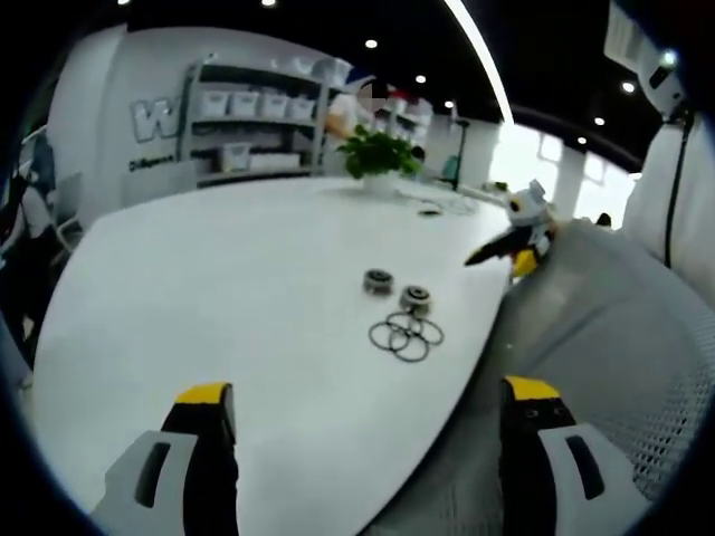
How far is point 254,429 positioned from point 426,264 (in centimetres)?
37.7

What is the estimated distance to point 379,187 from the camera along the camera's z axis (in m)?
0.946

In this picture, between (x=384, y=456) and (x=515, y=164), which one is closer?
(x=384, y=456)

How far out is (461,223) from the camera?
0.794m

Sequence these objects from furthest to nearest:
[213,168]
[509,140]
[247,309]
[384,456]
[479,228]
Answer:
[509,140] → [213,168] → [479,228] → [247,309] → [384,456]

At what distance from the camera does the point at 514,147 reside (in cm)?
387.7

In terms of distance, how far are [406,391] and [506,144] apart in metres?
5.713

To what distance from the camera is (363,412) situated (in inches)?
6.41

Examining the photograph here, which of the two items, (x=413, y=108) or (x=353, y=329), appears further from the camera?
(x=413, y=108)

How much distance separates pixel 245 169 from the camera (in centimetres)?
207.0

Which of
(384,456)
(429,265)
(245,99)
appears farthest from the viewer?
(245,99)

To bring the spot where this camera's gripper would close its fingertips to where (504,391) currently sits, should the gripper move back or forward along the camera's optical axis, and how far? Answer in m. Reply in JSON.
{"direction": "back", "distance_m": 0.027}

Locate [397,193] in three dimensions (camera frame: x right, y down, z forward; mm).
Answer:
(164, -391, 1107)

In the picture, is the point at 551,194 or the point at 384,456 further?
the point at 551,194

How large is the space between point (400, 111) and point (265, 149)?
2.254 meters

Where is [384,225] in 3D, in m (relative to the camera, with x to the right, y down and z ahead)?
(0.056, -0.129, 0.617)

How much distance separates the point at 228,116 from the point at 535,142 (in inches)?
216.23

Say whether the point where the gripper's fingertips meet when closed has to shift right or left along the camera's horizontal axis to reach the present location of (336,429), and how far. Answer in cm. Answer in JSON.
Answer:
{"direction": "left", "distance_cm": 2.3}

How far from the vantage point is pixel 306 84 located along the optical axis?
1951mm

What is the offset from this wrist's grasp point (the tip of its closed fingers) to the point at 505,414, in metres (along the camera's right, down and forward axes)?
(0.052, -0.003, -0.047)

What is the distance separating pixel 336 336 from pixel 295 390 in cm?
7.6

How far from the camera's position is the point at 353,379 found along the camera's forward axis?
191mm

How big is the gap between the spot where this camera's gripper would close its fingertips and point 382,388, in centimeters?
8.2

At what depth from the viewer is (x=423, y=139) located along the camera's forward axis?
424.3 cm

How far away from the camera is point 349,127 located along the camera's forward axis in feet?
4.665

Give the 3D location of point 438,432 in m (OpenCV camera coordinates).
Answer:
(0.059, 0.126, 0.150)

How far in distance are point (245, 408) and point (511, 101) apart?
5278mm
